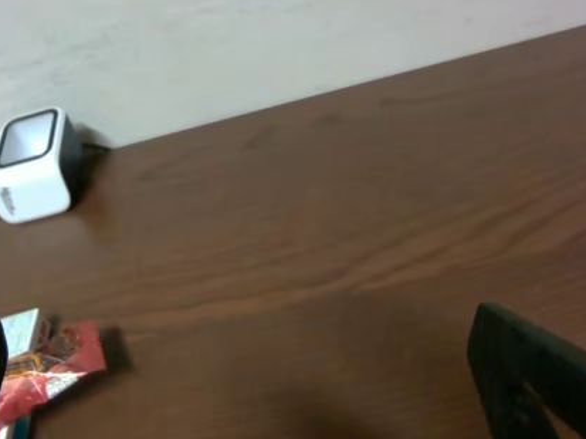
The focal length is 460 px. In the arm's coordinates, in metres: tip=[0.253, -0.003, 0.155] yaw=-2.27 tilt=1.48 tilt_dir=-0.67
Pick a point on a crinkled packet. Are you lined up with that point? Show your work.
Crinkled packet: pixel (44, 370)
Going straight down, the gripper lands: below the image
Error right in the image ≈ -0.159 m
Error up in the image ≈ 0.124 m
Image right, in the arm's axes = (cos(yaw), sin(yaw)) = (cos(-2.27), sin(-2.27)) = (-0.644, -0.765)
Image up, in the arm's axes = (-sin(yaw), cos(yaw)) = (0.765, -0.644)
Move = error right × image right + error up × image up = -0.159 × (-0.644, -0.765) + 0.124 × (0.765, -0.644) = (0.197, 0.042) m
Target = tip + move = (0.253, -0.003) + (0.197, 0.042) = (0.450, 0.039) m
Distance to move = √(0.197² + 0.042²) = 0.201 m
Lined up (within 0.02 m)? 0.201 ≥ 0.02, so no
